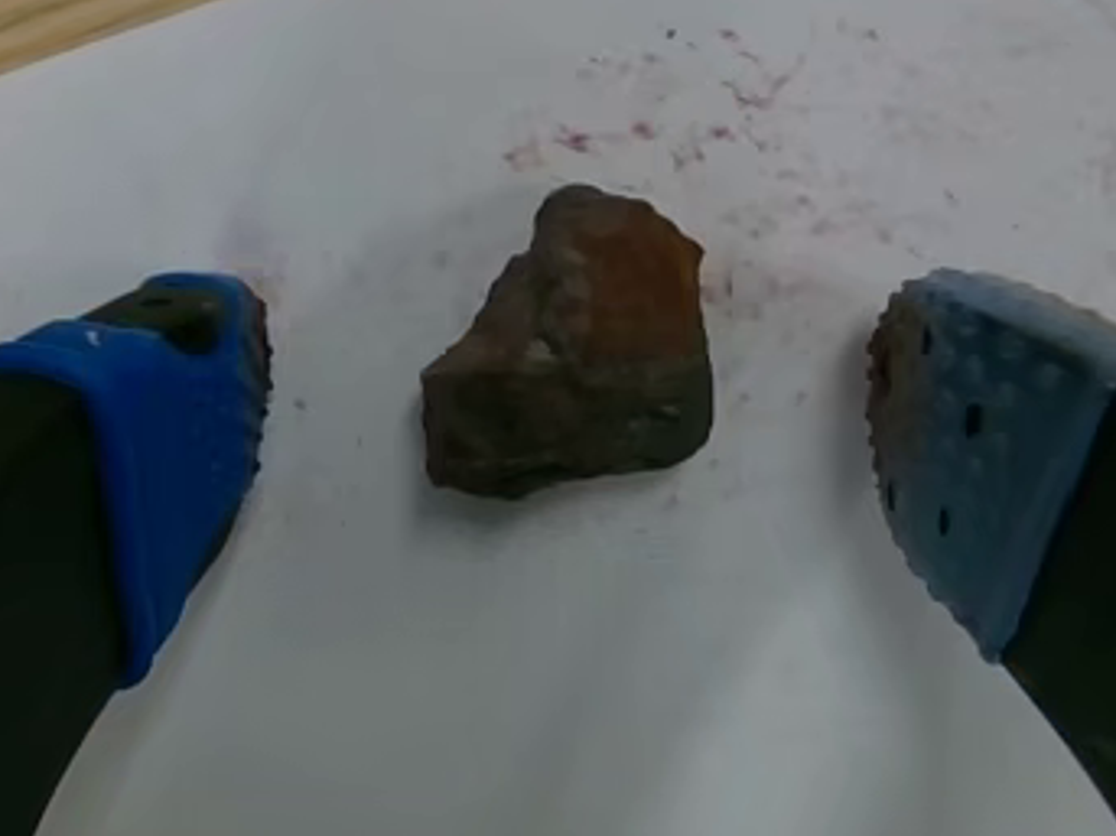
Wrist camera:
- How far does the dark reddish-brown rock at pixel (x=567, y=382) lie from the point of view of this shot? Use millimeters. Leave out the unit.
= 106
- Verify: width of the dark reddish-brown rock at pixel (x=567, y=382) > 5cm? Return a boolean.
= false
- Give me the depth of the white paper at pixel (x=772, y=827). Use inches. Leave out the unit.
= 5
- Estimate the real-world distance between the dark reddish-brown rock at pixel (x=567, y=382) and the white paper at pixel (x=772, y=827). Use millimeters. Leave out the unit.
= 57
